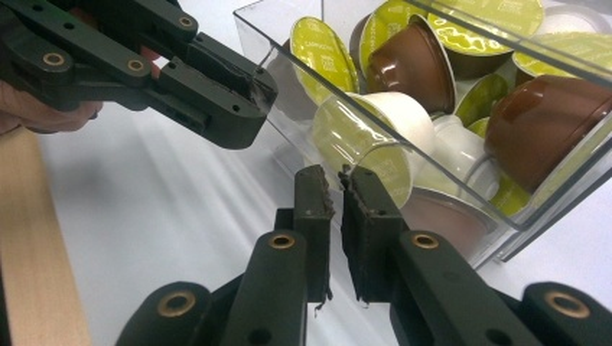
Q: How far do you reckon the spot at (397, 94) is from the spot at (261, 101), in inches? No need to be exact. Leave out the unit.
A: 2
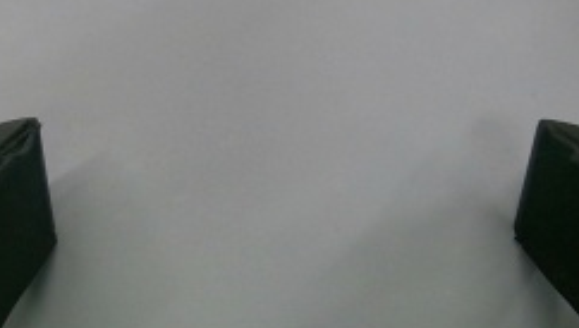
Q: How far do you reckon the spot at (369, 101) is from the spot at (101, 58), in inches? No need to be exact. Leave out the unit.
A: 2
